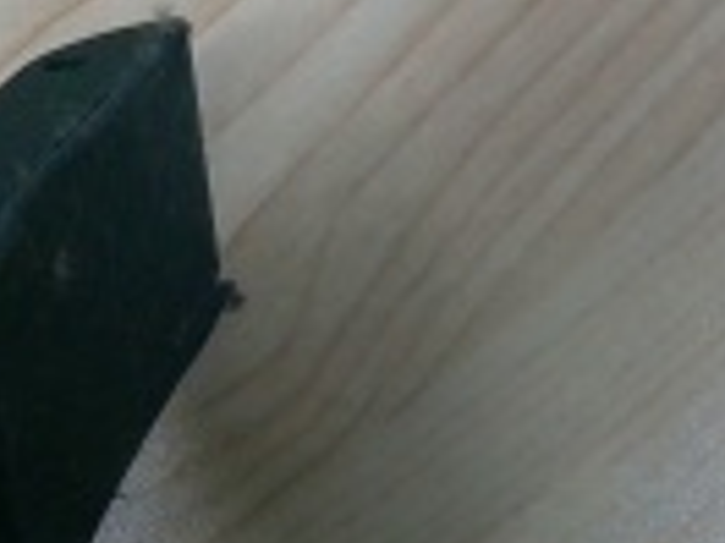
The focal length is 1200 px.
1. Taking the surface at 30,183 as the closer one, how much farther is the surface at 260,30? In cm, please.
roughly 4.0 cm
